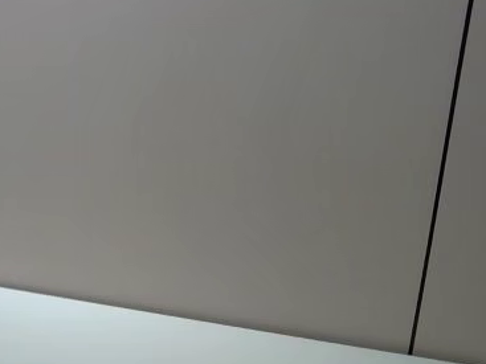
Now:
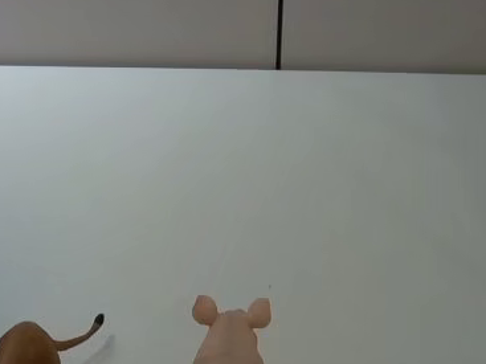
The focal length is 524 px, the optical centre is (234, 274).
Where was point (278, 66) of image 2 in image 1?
[411, 350]
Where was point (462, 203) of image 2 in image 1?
out of view
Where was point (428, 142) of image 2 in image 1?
out of view
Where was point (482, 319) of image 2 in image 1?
out of view
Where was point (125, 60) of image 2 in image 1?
[281, 325]
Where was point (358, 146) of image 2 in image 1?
out of view
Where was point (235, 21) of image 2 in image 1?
[378, 311]
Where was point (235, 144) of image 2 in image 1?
out of view
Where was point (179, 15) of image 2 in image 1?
[332, 300]
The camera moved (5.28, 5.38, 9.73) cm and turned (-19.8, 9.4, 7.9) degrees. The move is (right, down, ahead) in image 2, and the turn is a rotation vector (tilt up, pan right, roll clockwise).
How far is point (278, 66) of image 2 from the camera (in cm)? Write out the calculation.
Match in image 1: (411, 350)
Lens distortion: small
Corrected for the turn = (411, 350) rotated by (19.8, -9.4, -7.9) degrees = (317, 149)
Disparity in y = 149 - 66 = 83 px
Pixels from centre = 149 - 274 = -125 px
Depth = (focal length * move down - pixels from centre * move ahead) / disparity = (524 * 5.38 - (-125) * 9.73) / 83 = (2819.12 - (-1216.25)) / 83 = 4035.37 / 83 = 48.6 cm
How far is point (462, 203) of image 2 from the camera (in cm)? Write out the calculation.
Match in image 1: out of view, so can't triangulate
Depth by eye: about 33.1 cm
